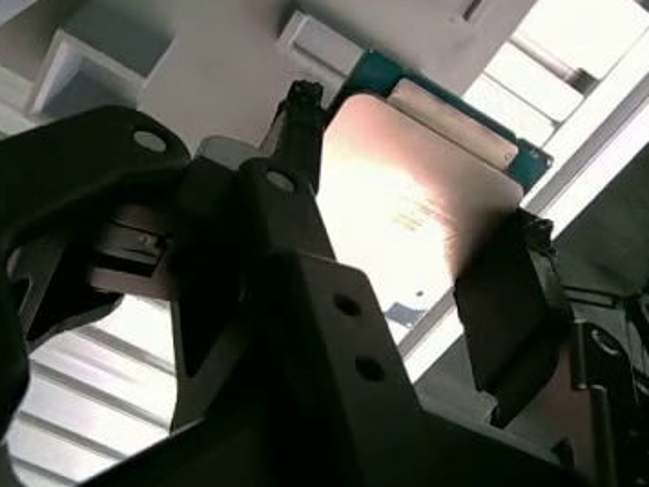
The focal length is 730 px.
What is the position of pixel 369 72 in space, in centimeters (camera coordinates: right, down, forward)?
(0.8, -3.2, 13.3)

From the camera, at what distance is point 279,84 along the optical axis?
0.955ft

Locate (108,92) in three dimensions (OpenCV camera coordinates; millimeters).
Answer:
(-87, -61, 295)

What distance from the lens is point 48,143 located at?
0.10m

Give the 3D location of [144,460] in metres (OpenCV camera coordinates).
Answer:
(-0.017, 0.020, 0.069)

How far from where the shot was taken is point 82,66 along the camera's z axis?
0.29 meters

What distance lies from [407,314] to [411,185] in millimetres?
34

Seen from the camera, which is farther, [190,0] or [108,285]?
[190,0]

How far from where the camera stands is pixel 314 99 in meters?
0.14

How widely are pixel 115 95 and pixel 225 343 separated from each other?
0.22m

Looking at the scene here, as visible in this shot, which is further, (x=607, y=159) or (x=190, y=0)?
(x=607, y=159)

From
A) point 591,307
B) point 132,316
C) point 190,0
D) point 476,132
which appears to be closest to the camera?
point 476,132

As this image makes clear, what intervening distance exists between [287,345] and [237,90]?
0.23m

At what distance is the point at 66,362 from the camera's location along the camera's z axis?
39.1 centimetres

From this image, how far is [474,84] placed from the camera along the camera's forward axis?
295 millimetres

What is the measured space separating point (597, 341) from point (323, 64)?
0.18m

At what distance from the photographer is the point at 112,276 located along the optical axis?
105 millimetres

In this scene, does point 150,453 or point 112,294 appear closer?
point 150,453

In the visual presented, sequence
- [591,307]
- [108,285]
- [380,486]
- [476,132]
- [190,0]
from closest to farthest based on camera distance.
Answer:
[380,486] < [108,285] < [476,132] < [190,0] < [591,307]

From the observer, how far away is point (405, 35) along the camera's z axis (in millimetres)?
276

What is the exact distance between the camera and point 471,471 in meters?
0.08

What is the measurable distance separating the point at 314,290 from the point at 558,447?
0.04 metres
